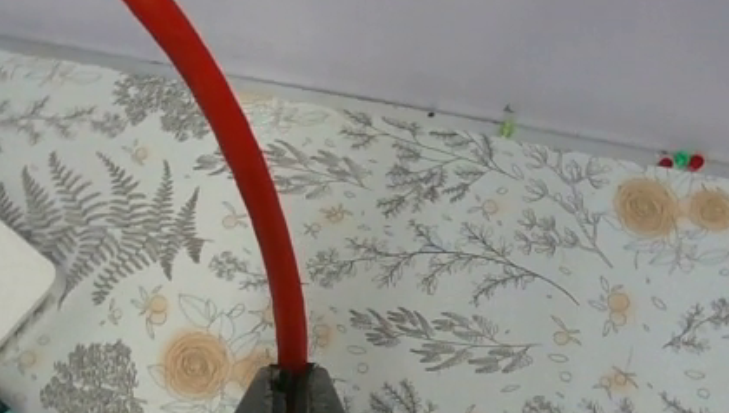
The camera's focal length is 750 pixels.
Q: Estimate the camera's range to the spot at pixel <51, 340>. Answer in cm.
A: 41.8
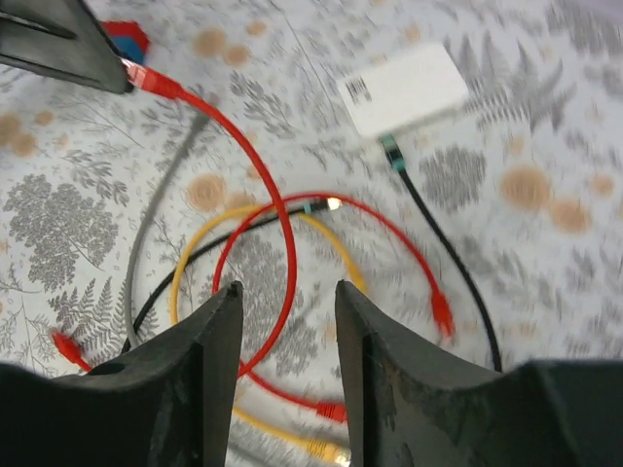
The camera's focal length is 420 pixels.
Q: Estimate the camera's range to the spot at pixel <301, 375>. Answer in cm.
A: 34.8
